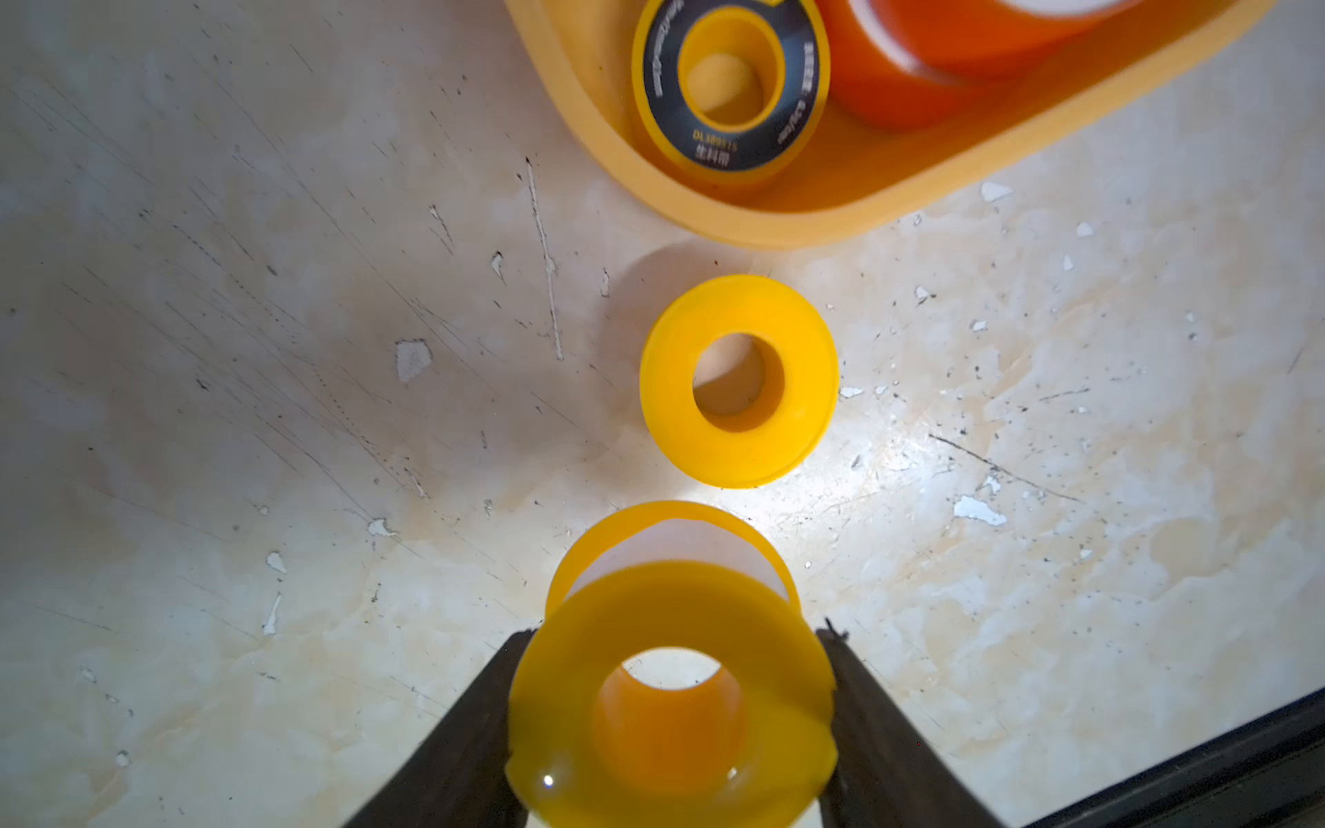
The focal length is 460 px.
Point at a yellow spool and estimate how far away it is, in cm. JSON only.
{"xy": [628, 751], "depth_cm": 7.7}
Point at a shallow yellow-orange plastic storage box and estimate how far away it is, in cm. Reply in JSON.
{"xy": [1078, 90], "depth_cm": 8.7}
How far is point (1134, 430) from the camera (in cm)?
16.6
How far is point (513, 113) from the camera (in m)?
0.138
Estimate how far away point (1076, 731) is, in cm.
18.3
